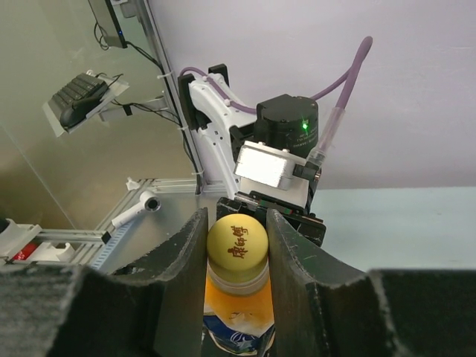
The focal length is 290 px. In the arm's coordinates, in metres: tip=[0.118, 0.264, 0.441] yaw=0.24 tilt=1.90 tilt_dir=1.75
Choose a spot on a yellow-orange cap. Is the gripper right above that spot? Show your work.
Yellow-orange cap: pixel (236, 239)
Going straight down, the gripper lands: below the image
Offset right in the image ≈ 0.000 m
Offset up in the image ≈ -0.018 m, after correcting for the viewing angle (in raw pixels, the point is above the landing spot)
Image right, in the arm's axes = (cos(yaw), sin(yaw)) = (cos(0.24), sin(0.24)) = (0.971, 0.238)
Image up, in the arm's axes = (-sin(yaw), cos(yaw)) = (-0.238, 0.971)
Move = offset right × image right + offset up × image up = 0.000 × (0.971, 0.238) + (-0.018) × (-0.238, 0.971) = (0.004, -0.017) m
Target = tip + move = (0.118, 0.264) + (0.004, -0.017) = (0.122, 0.247) m
Length of the move = √(0.004² + (-0.017)²) = 0.017 m
Lined up (within 0.02 m)? 0.017 < 0.02, so yes
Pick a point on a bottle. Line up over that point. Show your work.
Bottle: pixel (239, 316)
Going straight down, the gripper lands: below the image
Offset right in the image ≈ -0.008 m
Offset up in the image ≈ -0.028 m, after correcting for the viewing angle (in raw pixels, the point is above the landing spot)
Image right, in the arm's axes = (cos(yaw), sin(yaw)) = (cos(0.24), sin(0.24)) = (0.971, 0.238)
Image up, in the arm's axes = (-sin(yaw), cos(yaw)) = (-0.238, 0.971)
Move = offset right × image right + offset up × image up = -0.008 × (0.971, 0.238) + (-0.028) × (-0.238, 0.971) = (-0.001, -0.029) m
Target = tip + move = (0.118, 0.264) + (-0.001, -0.029) = (0.117, 0.235) m
Length of the move = √((-0.001)² + (-0.029)²) = 0.029 m
Already lined up (within 0.02 m)? 0.029 ≥ 0.02, so no
